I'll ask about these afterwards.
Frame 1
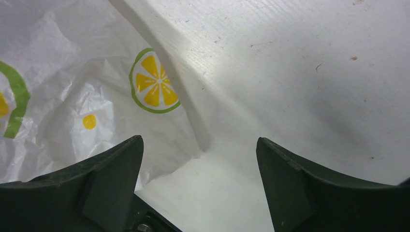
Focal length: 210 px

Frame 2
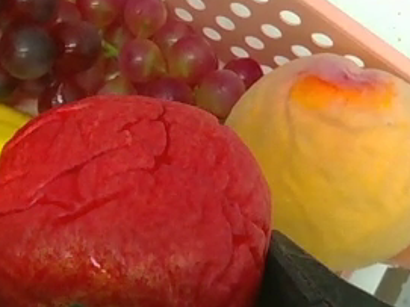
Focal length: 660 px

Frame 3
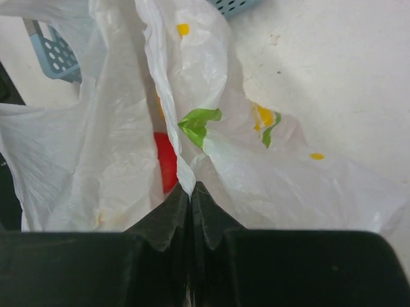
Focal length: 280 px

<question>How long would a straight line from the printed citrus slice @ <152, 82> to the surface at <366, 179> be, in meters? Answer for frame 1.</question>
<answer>0.257 meters</answer>
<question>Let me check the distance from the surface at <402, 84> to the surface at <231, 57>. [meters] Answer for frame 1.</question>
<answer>0.155 meters</answer>
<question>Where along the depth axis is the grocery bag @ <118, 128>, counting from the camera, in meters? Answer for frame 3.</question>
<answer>0.258 meters</answer>
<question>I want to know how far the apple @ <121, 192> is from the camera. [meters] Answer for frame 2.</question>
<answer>0.115 meters</answer>
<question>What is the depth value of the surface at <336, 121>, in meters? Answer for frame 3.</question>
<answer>0.352 meters</answer>
